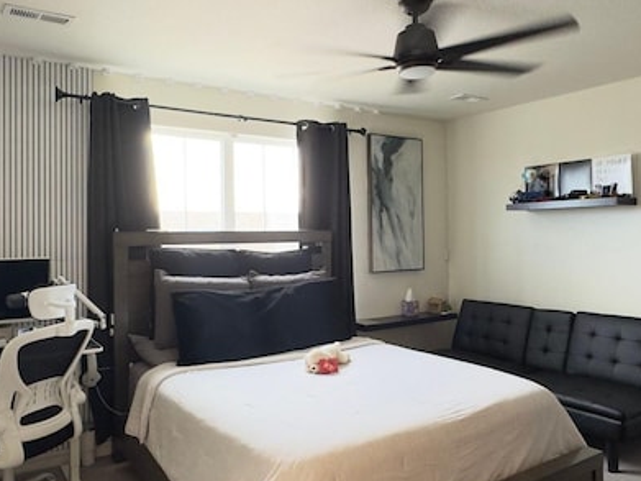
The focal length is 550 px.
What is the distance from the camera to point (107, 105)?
3.51 metres

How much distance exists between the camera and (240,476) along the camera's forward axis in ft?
6.47

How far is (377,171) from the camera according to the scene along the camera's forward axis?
4.80 meters

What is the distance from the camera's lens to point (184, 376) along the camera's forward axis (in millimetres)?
2833

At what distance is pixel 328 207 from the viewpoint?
440 centimetres

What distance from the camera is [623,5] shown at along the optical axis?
102 inches

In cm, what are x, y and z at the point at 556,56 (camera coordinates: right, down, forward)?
(145, -112, 334)

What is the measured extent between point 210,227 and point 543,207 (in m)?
2.52

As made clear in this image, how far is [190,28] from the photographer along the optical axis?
2894 millimetres

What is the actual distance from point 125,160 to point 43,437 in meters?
1.72

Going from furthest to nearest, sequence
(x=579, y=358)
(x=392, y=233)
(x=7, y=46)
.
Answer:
(x=392, y=233), (x=579, y=358), (x=7, y=46)

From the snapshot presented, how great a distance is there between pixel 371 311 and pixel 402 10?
2.76 meters

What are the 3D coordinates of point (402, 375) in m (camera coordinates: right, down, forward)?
(0.41, 0.68, 2.79)

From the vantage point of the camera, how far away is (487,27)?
2.84 metres

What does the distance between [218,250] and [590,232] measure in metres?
2.77

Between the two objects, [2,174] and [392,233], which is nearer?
[2,174]

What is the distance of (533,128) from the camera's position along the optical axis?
450 centimetres

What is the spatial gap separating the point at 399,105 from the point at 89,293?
9.26 feet

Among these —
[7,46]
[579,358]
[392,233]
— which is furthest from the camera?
[392,233]

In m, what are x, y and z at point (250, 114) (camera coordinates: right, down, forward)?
(-0.53, -0.96, 4.20)

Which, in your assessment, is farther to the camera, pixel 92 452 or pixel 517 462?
pixel 92 452

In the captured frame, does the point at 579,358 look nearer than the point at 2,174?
No

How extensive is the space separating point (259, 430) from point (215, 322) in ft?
3.59
